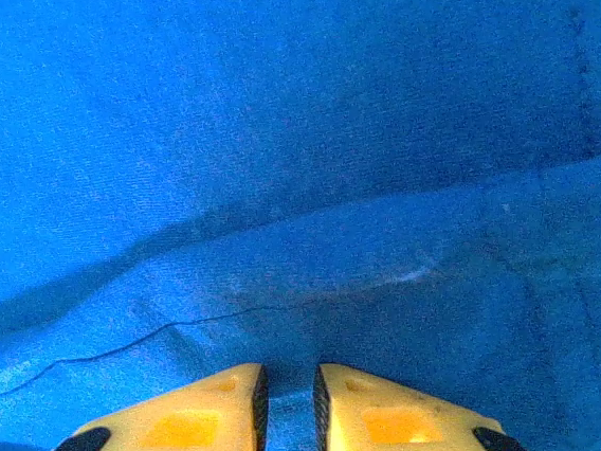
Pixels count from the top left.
- Distance from camera: which is greater, the spot at pixel (68,126) or the spot at pixel (499,42)?
- the spot at pixel (68,126)
- Distance from camera: which is greater, the spot at pixel (60,314) or the spot at pixel (460,107)?
- the spot at pixel (60,314)
- Give me the depth of the blue cloth seen at (270,127).
- 3.1 in
- From the spot at pixel (68,126), how far is the spot at pixel (323,144)?
- 2.1 in
- In this picture, how far from the camera is the spot at pixel (418,79)?
- 2.8 in
